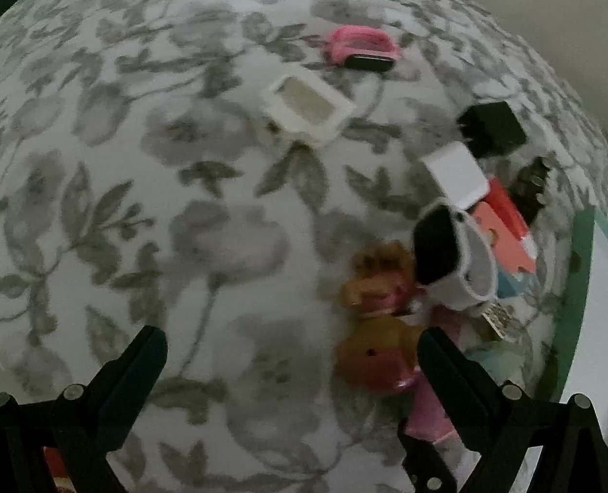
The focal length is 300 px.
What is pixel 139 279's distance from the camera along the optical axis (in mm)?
148

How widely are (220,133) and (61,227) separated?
0.401 feet

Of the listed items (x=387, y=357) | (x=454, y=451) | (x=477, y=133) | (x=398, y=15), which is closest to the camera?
(x=387, y=357)

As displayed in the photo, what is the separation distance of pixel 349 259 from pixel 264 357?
0.072m

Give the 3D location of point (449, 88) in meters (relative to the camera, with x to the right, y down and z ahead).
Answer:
(0.135, -0.143, 0.221)

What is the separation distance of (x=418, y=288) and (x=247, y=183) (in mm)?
112

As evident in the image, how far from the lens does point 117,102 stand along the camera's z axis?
0.550 ft

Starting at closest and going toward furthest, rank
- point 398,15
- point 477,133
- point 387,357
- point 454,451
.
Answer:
point 387,357, point 454,451, point 477,133, point 398,15

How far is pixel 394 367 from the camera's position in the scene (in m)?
0.127

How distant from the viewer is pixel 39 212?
0.142m

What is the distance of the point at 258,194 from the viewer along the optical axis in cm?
16.9

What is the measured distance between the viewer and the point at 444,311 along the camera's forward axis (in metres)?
0.166

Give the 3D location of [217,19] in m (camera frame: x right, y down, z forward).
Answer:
(-0.073, -0.200, 0.198)

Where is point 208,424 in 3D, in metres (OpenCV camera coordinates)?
(-0.051, 0.098, 0.135)

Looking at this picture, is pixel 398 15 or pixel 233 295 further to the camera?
pixel 398 15

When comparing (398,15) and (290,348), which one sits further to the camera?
(398,15)

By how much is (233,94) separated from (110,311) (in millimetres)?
161

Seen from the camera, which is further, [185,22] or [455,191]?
[185,22]

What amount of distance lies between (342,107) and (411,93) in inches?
3.73

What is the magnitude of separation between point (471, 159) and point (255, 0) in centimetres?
23.5

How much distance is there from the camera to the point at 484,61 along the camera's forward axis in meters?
0.241

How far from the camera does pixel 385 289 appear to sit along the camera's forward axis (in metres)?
0.143

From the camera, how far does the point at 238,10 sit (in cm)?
20.3
